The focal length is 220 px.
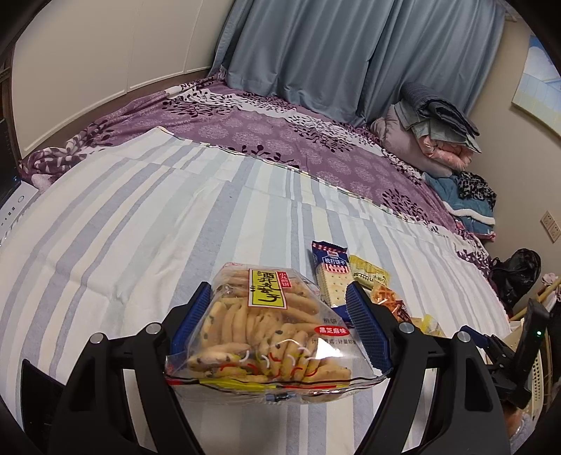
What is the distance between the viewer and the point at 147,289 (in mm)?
179

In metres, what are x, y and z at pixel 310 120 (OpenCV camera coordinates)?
(0.166, -0.568, 1.015)

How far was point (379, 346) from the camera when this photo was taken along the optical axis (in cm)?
6.8

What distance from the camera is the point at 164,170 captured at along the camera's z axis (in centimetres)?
34.6

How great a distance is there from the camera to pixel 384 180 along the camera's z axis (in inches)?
31.99

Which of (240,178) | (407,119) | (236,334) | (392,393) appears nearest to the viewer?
(392,393)

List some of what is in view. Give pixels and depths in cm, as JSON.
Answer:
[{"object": "purple floral bedcover", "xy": [266, 129], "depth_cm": 75.9}, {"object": "blue-and-white striped cotton sheet", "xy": [140, 224], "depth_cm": 23.6}, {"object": "biscuit bag", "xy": [259, 332], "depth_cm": 7.1}]

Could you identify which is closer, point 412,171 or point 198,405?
point 198,405

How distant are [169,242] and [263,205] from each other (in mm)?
167

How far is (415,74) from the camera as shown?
1.028m

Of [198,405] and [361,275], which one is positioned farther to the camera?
[361,275]

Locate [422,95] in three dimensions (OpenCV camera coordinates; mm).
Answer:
(853, -795, 875)

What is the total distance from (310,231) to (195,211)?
0.578 feet

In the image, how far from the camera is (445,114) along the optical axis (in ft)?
2.682

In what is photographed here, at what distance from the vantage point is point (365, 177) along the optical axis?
756 millimetres

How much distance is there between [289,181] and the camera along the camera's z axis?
0.536 meters

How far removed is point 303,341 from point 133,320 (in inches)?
6.61

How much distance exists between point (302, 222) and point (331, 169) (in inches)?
16.38
